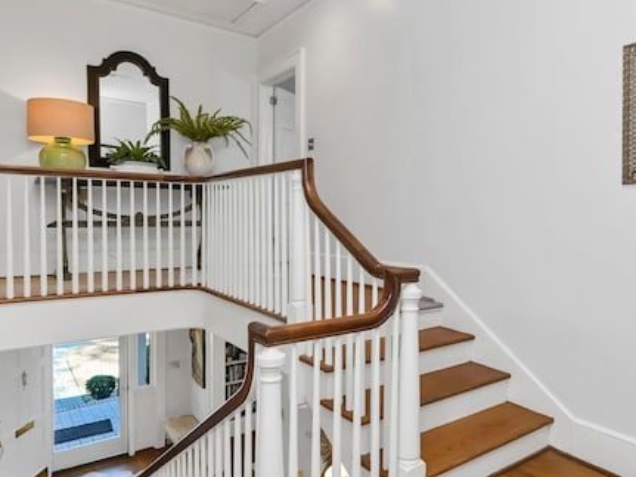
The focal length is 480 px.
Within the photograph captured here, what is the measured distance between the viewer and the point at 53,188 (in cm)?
428

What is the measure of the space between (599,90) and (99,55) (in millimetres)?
4194

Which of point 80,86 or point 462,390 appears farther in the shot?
point 80,86

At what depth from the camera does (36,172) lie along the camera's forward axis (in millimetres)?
3210

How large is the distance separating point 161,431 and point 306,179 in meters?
5.23

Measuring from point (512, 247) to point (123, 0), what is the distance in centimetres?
415

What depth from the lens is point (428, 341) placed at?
2805 millimetres

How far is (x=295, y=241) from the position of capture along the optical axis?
258 centimetres

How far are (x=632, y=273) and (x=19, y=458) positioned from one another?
5951 mm

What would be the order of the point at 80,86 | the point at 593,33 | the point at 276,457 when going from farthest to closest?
the point at 80,86 > the point at 593,33 > the point at 276,457

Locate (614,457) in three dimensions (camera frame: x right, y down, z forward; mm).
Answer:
(1413, 1039, 2230)

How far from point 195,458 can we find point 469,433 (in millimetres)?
1293

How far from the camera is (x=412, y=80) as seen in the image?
340 cm

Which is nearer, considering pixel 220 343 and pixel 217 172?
pixel 217 172

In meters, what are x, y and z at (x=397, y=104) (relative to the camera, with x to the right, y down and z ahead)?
(0.59, -1.00, 3.53)

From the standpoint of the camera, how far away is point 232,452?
193cm

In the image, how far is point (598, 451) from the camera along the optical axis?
2.30 m

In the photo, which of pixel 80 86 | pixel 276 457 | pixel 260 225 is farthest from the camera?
pixel 80 86

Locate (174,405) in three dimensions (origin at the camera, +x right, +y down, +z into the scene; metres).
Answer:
(-1.89, 2.22, 6.55)

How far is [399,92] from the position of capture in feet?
11.6

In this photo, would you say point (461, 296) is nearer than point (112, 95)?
Yes

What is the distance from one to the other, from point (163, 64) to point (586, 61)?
391 cm

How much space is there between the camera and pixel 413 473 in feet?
6.09
